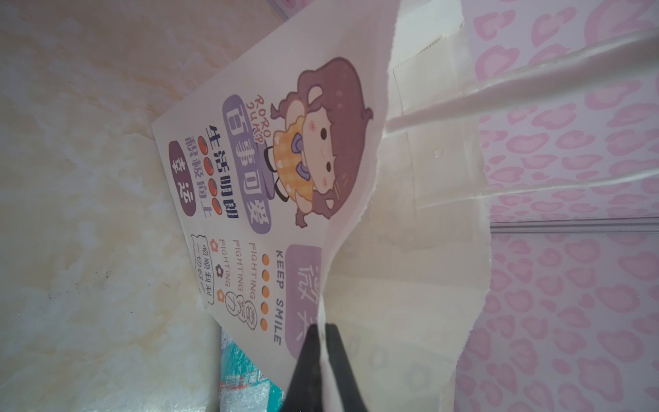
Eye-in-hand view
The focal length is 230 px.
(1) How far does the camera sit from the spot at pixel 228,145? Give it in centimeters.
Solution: 15.8 cm
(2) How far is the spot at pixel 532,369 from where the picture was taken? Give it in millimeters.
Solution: 672 mm
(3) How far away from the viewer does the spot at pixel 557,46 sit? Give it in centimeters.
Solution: 35.9 cm
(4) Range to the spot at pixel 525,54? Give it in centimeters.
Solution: 37.9 cm
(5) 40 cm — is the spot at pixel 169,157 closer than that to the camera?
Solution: yep
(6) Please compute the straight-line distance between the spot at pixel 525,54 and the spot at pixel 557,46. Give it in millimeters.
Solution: 38 mm
